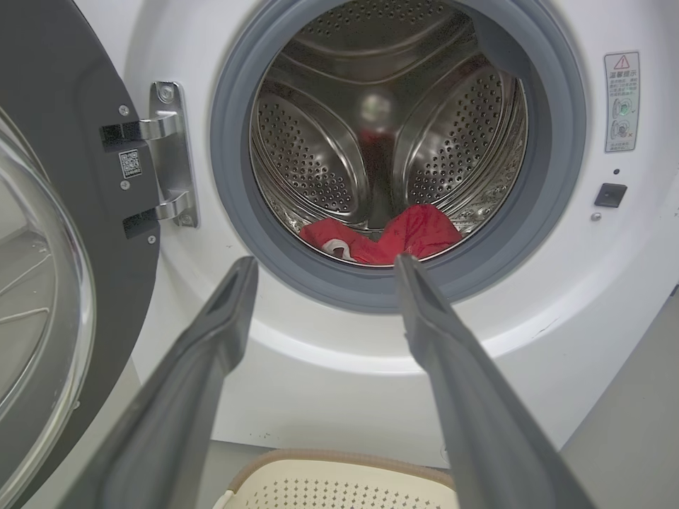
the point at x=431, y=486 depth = 42 cm
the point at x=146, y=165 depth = 29 cm
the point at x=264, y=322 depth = 44 cm
